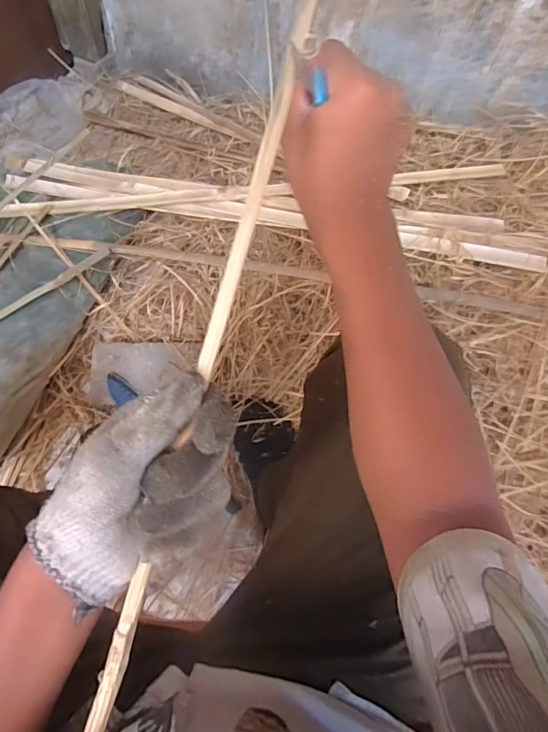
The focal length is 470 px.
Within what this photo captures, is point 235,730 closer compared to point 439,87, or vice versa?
point 235,730

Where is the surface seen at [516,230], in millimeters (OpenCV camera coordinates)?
(367, -212, 739)

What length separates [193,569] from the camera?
73.7 centimetres

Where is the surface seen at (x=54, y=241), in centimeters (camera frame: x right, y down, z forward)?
(-37.5, -21.2, 74.2)

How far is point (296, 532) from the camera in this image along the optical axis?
0.426 m

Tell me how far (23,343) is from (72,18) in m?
0.765

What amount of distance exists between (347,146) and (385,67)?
0.651 metres

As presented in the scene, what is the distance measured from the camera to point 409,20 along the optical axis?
0.718 metres

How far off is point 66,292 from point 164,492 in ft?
1.924

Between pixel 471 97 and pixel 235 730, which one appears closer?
pixel 235 730

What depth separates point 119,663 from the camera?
0.295 m

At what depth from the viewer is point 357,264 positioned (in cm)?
32.2

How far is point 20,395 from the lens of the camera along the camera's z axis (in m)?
0.689

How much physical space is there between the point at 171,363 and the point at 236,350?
11.6 cm

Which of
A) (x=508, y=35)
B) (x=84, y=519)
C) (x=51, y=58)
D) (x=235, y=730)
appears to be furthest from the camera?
(x=51, y=58)

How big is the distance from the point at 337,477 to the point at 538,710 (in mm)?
216

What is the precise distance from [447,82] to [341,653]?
83.2 centimetres

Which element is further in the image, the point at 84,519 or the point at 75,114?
the point at 75,114

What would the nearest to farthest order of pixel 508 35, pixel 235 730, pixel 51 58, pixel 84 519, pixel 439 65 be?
pixel 84 519 → pixel 235 730 → pixel 508 35 → pixel 439 65 → pixel 51 58

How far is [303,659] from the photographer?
387 mm

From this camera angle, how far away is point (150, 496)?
0.267m

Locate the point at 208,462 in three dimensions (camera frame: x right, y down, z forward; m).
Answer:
(-0.039, 0.054, 0.274)

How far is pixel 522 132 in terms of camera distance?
753 millimetres
